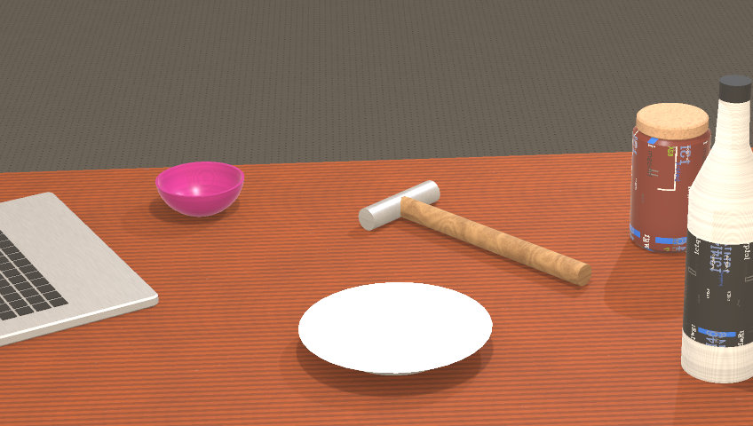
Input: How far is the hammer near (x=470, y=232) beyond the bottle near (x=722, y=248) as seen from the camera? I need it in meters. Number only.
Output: 0.34
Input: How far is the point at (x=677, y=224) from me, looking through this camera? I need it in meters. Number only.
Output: 2.10
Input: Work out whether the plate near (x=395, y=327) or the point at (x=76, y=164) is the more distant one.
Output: point at (x=76, y=164)
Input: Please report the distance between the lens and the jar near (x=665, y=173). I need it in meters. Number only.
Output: 2.08
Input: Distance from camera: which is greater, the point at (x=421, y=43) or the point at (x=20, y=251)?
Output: point at (x=421, y=43)
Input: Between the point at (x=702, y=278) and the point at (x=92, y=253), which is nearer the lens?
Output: point at (x=702, y=278)
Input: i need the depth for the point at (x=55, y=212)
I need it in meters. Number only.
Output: 2.24
